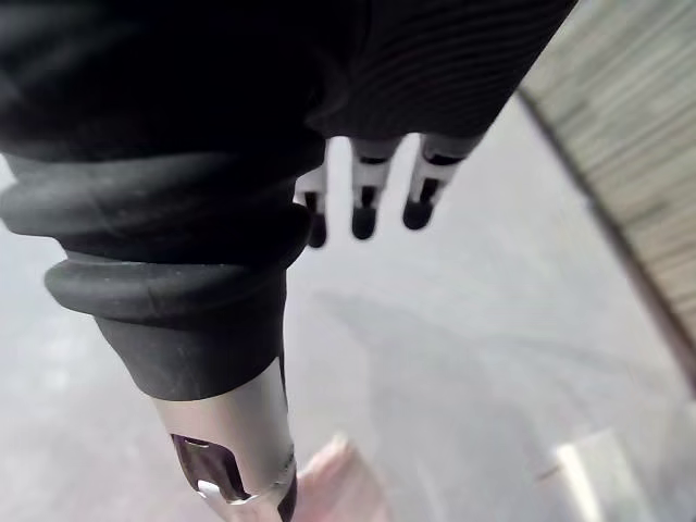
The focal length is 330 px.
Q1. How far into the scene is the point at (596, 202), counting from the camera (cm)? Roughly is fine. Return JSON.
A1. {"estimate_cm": 56}

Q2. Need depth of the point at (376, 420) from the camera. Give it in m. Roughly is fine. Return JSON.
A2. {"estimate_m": 0.22}

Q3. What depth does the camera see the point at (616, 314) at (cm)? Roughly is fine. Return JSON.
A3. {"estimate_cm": 48}

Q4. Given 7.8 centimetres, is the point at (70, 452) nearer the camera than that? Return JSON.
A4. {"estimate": false}

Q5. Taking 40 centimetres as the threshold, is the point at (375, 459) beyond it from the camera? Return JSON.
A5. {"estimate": false}

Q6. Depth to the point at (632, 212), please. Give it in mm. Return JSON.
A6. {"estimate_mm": 514}

